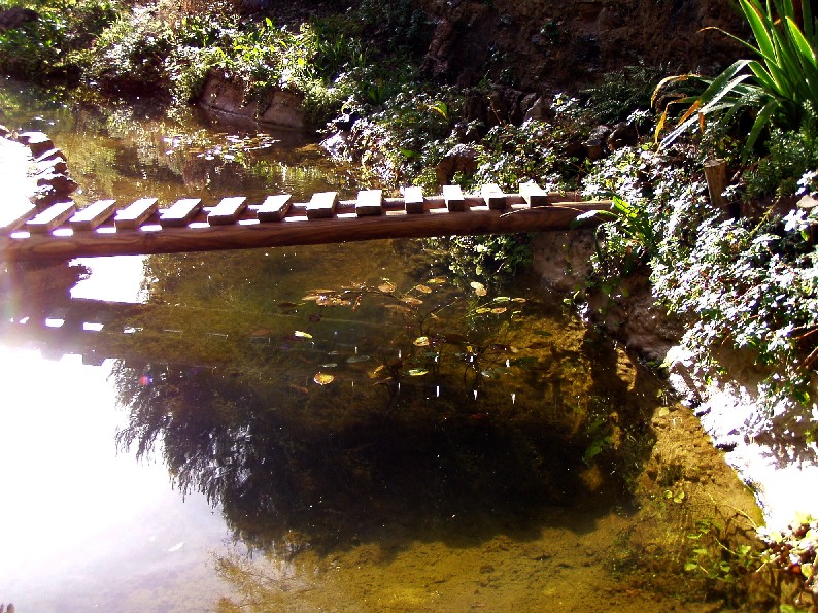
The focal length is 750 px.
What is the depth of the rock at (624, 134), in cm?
585.5
